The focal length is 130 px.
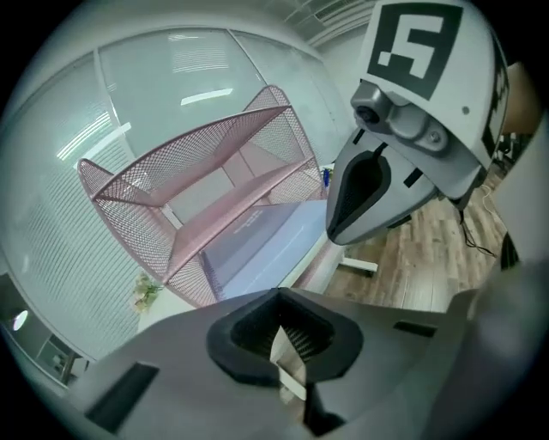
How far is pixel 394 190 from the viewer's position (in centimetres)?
7.1

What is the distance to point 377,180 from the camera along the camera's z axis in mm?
104

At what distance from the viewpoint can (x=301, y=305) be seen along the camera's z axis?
0.078 m

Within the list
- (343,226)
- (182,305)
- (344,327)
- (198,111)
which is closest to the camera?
(344,327)

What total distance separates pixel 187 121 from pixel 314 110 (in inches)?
53.57

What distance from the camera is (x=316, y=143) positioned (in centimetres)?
123.0

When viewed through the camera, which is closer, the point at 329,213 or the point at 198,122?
the point at 329,213

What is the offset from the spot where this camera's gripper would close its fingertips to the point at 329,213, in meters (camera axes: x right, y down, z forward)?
(0.050, -0.062, 0.026)

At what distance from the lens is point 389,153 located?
7.0cm

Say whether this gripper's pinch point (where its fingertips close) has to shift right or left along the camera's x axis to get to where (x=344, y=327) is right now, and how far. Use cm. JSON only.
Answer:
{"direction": "right", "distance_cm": 3.0}

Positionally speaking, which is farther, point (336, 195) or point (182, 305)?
point (182, 305)

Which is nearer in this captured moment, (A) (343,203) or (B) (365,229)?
(B) (365,229)

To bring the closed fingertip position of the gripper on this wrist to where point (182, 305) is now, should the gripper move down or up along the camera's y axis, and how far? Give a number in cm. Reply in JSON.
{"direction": "down", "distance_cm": 19.4}

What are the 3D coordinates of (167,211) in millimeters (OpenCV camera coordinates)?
(-491, -42, 482)

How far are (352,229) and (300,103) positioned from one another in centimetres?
152.5

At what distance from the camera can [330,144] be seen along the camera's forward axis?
1.426m

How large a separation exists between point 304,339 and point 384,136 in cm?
16.0

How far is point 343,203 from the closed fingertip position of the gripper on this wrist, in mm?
94

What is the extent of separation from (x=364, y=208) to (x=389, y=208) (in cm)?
2.2

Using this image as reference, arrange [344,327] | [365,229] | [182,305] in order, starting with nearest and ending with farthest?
[344,327]
[365,229]
[182,305]

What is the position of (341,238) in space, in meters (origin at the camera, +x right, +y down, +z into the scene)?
(0.065, 0.017, 0.120)

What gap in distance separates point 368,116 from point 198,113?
83.0 cm

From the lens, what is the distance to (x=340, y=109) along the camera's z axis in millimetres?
1654

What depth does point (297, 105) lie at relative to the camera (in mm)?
1001

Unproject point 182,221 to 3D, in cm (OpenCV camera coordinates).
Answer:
(-45.1, 0.1, 54.0)

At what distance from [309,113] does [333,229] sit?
5.083ft

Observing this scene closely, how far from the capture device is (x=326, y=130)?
4.432ft
